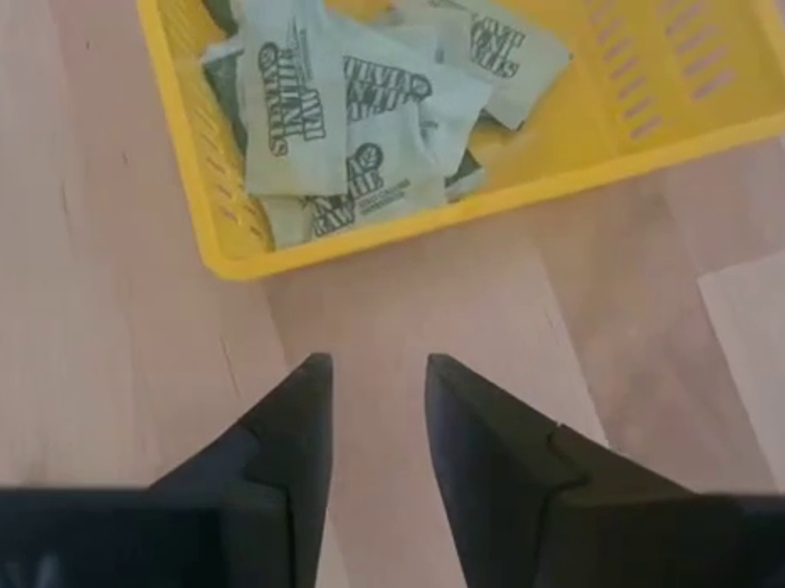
To line the gripper up with the shallow bright yellow plastic tray at (683, 86), it needs to move 3.7 inches right.
To bring the fingertips to the green packet at (496, 44), the gripper must move 1.8 inches right, 2.8 inches up and 4.0 inches forward.
The shallow bright yellow plastic tray at (683, 86) lies ahead of the gripper tips, along the gripper axis, by 2.9 inches.
In image space, the end effector points at the shallow bright yellow plastic tray at (683, 86) after moving up.
